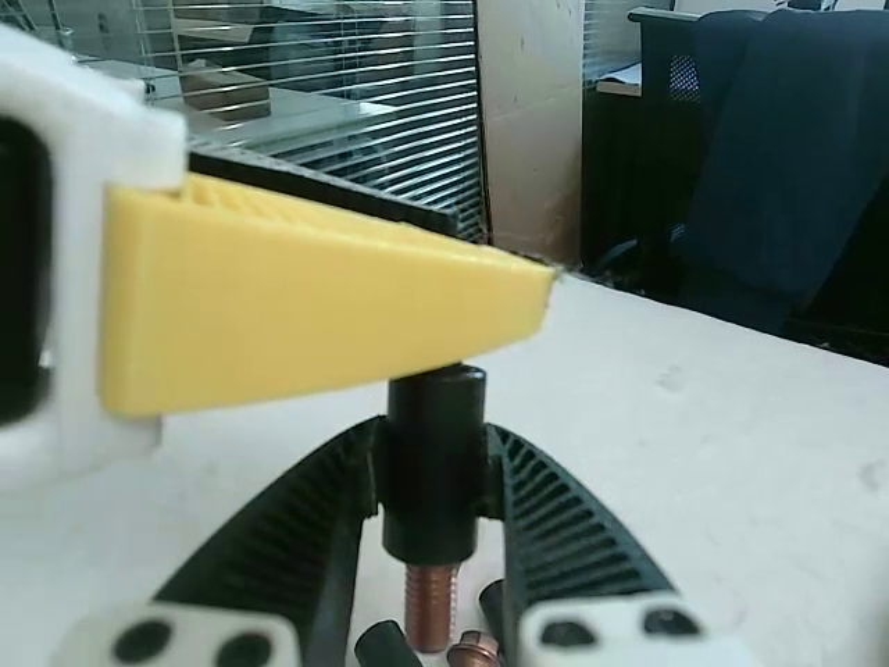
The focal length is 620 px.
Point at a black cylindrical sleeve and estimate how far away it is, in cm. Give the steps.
Pixel: (434, 480)
Edge pixels: (381, 464), (484, 464)
Span in pixels = 484 - 381 = 103 px
True span ≈ 2.0 cm
Depth = focal length · true span / span in pixels = 620 · 2.0 / 103 = 12.0 cm
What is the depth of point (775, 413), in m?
0.356
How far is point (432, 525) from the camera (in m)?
0.122
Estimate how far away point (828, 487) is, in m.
0.308
